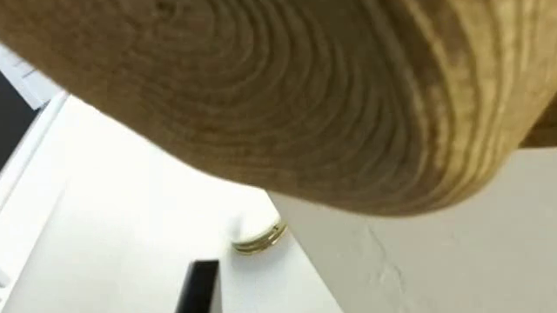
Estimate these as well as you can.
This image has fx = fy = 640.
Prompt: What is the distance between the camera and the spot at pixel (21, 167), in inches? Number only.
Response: 61

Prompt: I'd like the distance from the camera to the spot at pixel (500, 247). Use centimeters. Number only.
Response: 37

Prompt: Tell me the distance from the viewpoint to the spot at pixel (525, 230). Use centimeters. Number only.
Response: 36

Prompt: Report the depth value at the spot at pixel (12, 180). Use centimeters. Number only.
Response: 150

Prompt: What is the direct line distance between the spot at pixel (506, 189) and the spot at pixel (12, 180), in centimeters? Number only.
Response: 137

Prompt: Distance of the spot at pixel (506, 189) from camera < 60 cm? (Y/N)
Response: Y

